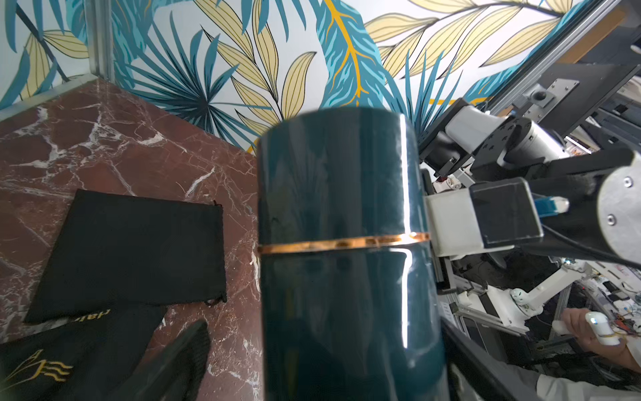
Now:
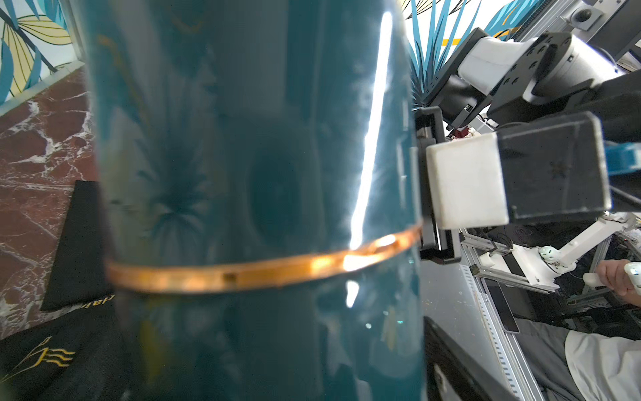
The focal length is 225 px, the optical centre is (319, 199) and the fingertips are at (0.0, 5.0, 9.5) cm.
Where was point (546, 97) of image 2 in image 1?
[514, 164]
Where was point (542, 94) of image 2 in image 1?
[511, 162]
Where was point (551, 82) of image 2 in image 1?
[517, 153]
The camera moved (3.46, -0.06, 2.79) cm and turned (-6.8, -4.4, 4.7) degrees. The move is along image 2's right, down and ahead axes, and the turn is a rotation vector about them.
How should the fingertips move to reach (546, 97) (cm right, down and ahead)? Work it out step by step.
In image 1: (514, 164)
Lens distortion: small, but non-square pixels can throw off triangulation
Depth by eye ~ 17.8 cm
Right of the camera ~ 18.0 cm
Down from the camera ~ -7.6 cm
Offset = (right, down, depth) - fingertips = (18.0, -7.6, 17.8) - (0.0, 5.0, 9.5) = (18.0, -12.6, 8.3) cm
If I closed now, would that point be between the fingertips? no
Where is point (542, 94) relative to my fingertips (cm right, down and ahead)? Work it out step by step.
In image 1: (511, 162)
Lens distortion: small, but non-square pixels can throw off triangulation
Depth by eye ~ 18.0 cm
Right of the camera ~ 17.8 cm
Down from the camera ~ -7.9 cm
Offset = (right, down, depth) - fingertips = (17.8, -7.9, 18.0) - (0.0, 5.0, 9.5) = (17.8, -12.9, 8.5) cm
If I closed now, would that point be between the fingertips? no
